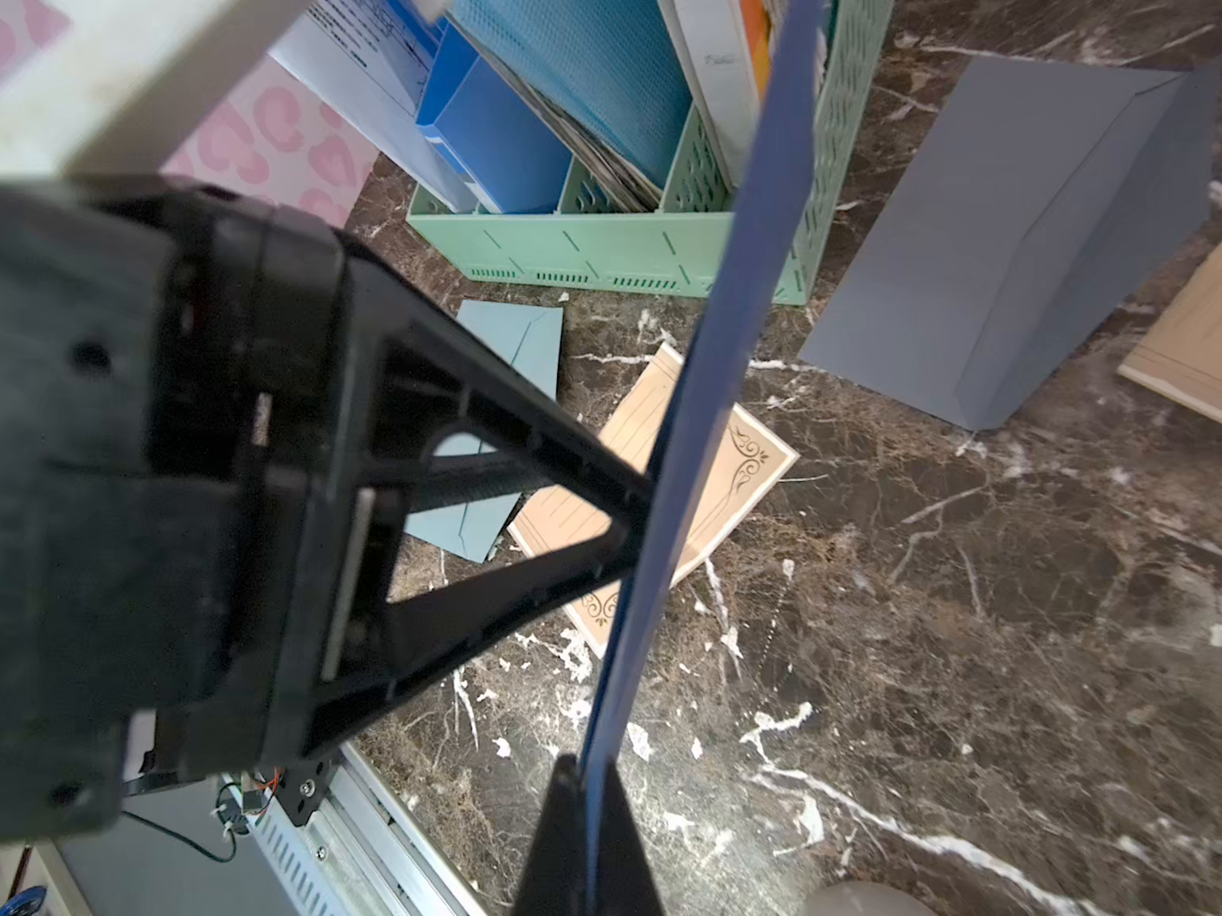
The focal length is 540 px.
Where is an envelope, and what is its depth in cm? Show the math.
Position in the image: (1051, 194)
Edges: (916, 156), (1136, 287)
Apparent span = √((1136 - 916)² + (287 - 156)²) = 256 px
Actual span ≈ 15.3 cm
Distance = focal length · actual span / apparent span = 540 · 15.3 / 256 = 32.3 cm
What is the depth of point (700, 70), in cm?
31.0
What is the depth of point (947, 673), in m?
0.293
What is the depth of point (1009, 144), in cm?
33.7
